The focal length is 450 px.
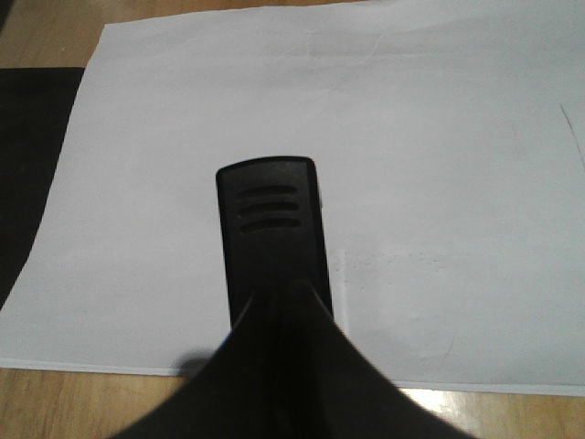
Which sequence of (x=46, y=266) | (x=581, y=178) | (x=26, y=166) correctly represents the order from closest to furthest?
(x=581, y=178)
(x=46, y=266)
(x=26, y=166)

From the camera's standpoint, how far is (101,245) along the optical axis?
233mm

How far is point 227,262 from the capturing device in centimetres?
14.1

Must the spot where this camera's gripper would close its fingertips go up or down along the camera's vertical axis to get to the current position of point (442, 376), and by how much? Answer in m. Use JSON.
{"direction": "down", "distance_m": 0.043}

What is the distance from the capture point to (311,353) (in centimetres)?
8.2

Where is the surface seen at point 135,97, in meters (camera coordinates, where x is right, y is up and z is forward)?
(-0.086, 0.060, 0.269)

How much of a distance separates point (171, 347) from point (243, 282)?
0.09m

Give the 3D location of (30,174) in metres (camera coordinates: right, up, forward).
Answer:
(-0.139, 0.013, 0.255)

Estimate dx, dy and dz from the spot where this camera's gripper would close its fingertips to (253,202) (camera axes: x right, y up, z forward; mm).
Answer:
(-9, 29, 18)

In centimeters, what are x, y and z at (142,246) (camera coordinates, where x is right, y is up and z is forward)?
(-7.0, -2.4, 22.9)

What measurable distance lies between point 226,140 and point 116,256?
83mm

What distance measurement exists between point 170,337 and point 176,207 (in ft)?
0.21

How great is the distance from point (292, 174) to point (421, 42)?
0.512 feet

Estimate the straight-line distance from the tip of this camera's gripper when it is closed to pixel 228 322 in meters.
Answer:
0.09

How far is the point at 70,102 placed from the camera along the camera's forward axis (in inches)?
10.81

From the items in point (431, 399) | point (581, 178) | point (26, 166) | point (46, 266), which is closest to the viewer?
point (431, 399)

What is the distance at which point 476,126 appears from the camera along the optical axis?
22.6 cm

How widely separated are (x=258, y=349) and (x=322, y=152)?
0.532 ft

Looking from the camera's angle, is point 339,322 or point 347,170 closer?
point 339,322

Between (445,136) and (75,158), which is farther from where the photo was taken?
(75,158)

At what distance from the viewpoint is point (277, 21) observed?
10.94 inches

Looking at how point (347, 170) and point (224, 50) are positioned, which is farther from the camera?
point (224, 50)

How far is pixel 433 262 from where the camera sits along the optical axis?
0.20 meters

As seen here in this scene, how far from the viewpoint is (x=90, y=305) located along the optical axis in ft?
0.73

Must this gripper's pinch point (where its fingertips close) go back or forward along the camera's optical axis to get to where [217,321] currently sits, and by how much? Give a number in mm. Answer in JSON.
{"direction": "forward", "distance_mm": 87}

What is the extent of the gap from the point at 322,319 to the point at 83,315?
16.6cm

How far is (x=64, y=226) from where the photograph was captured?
24.2cm
